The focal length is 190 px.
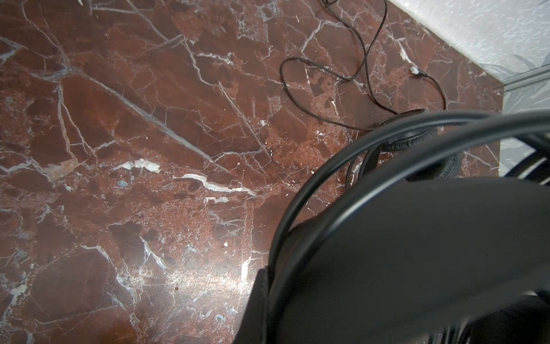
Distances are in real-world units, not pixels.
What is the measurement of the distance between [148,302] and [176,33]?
365 millimetres

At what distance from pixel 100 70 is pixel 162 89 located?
2.96 inches

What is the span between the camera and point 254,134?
326mm

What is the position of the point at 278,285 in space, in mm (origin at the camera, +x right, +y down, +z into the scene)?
(2, 37, 67)

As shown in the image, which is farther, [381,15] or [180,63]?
[381,15]

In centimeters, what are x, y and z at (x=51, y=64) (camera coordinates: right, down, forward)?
(-27.9, -12.5, 24.1)

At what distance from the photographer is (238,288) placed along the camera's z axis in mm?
305

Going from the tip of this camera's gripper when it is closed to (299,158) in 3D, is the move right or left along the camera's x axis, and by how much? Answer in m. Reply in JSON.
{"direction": "right", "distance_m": 0.048}

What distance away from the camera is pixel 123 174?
26.1 cm

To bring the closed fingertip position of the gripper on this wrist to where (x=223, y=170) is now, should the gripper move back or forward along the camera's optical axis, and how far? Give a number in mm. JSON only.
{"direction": "forward", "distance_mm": 212}

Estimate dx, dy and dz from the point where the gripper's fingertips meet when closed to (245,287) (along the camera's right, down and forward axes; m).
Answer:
(-0.045, 0.122, 0.215)

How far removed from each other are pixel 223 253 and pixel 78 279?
0.177 m

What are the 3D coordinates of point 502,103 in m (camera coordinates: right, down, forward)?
(0.710, -0.198, 0.598)

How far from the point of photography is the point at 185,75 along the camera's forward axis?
0.961 ft

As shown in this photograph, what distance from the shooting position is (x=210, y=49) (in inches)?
12.11

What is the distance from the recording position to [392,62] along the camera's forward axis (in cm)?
44.5

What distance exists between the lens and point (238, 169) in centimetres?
31.3

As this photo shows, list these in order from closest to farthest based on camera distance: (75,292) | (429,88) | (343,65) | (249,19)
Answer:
(75,292) < (249,19) < (343,65) < (429,88)

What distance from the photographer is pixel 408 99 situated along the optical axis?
1.497 ft

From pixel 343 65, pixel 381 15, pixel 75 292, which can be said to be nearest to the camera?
pixel 75 292

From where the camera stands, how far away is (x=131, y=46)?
0.889 feet

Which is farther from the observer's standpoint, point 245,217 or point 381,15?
point 381,15

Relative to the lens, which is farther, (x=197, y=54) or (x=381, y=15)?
(x=381, y=15)

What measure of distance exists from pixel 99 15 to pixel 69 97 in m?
0.112

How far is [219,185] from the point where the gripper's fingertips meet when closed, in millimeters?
227

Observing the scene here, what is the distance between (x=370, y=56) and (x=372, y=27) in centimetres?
6.3

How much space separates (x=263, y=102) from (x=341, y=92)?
0.171 m
